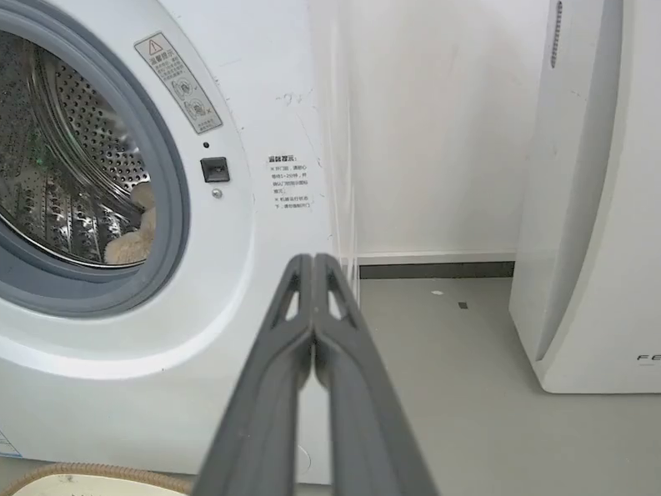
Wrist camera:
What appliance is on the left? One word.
Washer
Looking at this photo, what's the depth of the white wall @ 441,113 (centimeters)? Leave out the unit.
80.3
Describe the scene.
A white front-loading machine stands on the left with its drum open and something beige and fuzzy inside. Another white unit is on the right, with a pale wall and grey floor between them. Dark gripper fingers reach in from the bottom centre, and the rim of a basket shows at the lower left.
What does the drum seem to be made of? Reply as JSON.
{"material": "metal"}
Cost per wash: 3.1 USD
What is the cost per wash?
3.1 USD per wash
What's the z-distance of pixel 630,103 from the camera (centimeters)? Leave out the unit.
42.9
